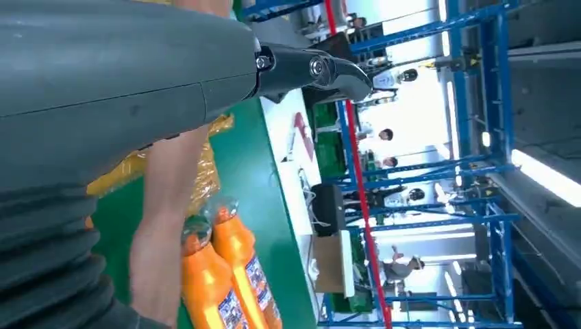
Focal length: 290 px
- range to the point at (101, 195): 33.0 cm.
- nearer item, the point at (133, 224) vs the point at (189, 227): The point at (133, 224).
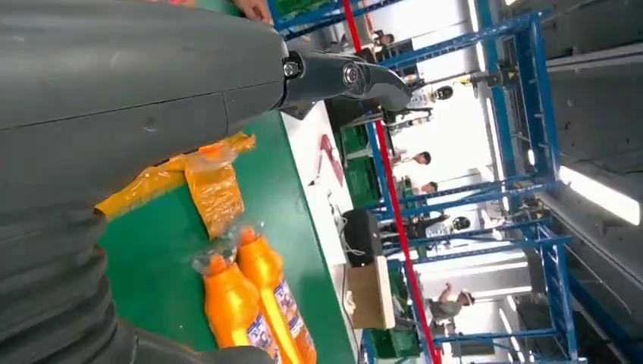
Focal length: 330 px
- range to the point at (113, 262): 33.9 cm.
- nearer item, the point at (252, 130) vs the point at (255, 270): The point at (255, 270).
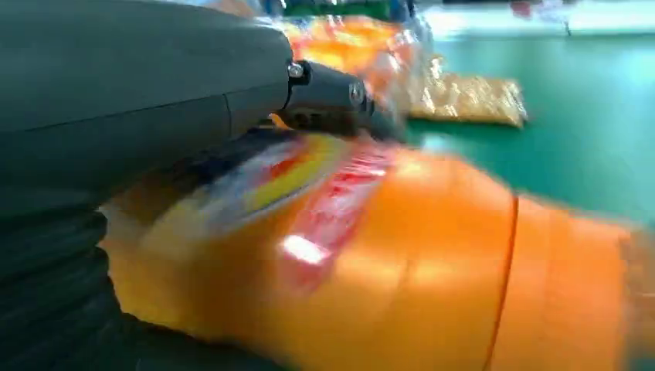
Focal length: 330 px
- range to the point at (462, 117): 27.4 cm.
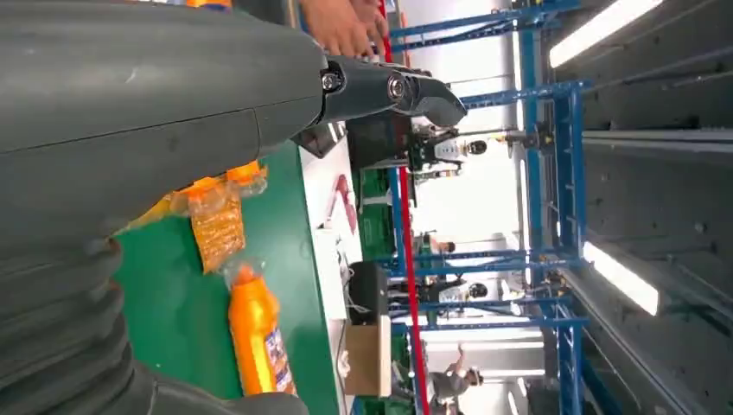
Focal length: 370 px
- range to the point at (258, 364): 52.3 cm.
